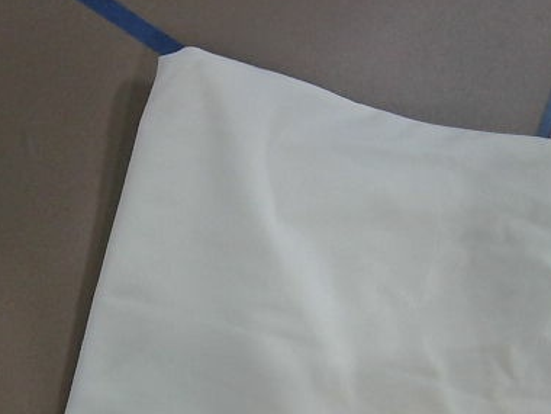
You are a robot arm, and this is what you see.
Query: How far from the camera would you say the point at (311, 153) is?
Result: About 31.5 cm
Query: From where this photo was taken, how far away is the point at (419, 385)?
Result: About 32.6 cm
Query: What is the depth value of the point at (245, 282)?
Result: About 29.9 cm
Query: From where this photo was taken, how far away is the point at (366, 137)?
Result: About 32.6 cm
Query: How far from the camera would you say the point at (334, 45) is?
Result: About 34.7 cm
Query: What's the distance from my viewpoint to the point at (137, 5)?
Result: About 30.9 cm
